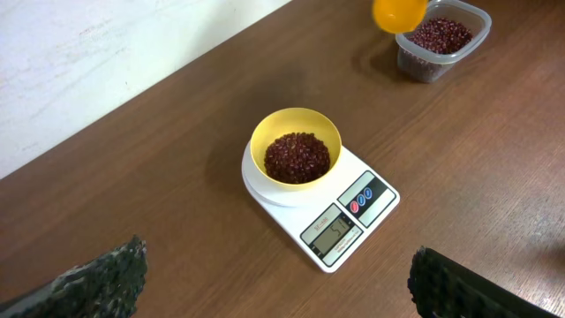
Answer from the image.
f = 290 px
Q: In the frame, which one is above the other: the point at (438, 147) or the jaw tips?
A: The point at (438, 147)
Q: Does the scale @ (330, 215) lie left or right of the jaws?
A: Right
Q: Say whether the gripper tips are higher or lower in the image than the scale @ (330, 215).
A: Lower
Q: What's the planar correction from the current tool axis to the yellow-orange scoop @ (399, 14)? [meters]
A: Right: 0.148 m, then up: 0.079 m
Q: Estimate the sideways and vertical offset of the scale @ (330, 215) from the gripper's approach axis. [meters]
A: Right: 0.064 m, then down: 0.167 m
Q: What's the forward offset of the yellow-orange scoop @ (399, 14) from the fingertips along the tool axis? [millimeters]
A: 337 mm
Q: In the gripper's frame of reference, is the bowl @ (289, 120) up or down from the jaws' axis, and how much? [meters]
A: Down: 0.061 m
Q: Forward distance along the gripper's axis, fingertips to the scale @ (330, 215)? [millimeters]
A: 247 mm
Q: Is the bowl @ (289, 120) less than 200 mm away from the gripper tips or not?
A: No
